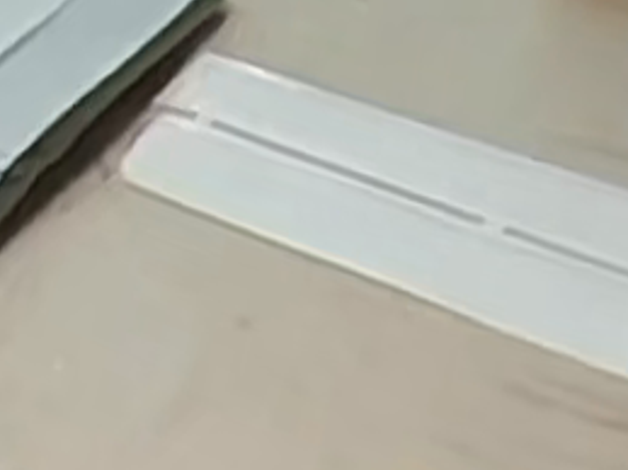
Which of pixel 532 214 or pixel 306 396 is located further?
pixel 532 214

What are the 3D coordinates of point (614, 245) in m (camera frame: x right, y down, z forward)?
(0.080, 0.003, 0.440)

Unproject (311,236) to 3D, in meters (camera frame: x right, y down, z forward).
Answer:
(-0.001, 0.000, 0.447)

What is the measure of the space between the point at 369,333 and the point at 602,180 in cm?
9.3

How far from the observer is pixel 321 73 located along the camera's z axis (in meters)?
0.512

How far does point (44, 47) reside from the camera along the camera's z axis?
50.3cm

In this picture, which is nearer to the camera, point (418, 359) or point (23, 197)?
point (418, 359)

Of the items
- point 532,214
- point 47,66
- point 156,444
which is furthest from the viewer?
point 47,66

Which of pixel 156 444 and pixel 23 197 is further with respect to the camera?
pixel 23 197

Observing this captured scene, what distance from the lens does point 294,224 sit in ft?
1.478

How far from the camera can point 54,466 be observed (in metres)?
0.372

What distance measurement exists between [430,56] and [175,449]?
0.196m

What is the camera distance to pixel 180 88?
0.496 meters

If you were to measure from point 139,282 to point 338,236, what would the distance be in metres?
0.058

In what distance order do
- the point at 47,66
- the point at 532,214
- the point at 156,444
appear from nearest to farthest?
1. the point at 156,444
2. the point at 532,214
3. the point at 47,66

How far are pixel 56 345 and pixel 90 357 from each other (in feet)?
0.036

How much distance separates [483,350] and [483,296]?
2.6cm

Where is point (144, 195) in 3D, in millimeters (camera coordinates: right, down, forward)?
(-49, -12, 457)

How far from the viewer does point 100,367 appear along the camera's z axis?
1.306 feet

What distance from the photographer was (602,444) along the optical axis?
386 millimetres

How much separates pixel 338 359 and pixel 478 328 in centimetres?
3.8

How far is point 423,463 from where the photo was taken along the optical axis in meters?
0.379

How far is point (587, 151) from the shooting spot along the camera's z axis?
47.9cm
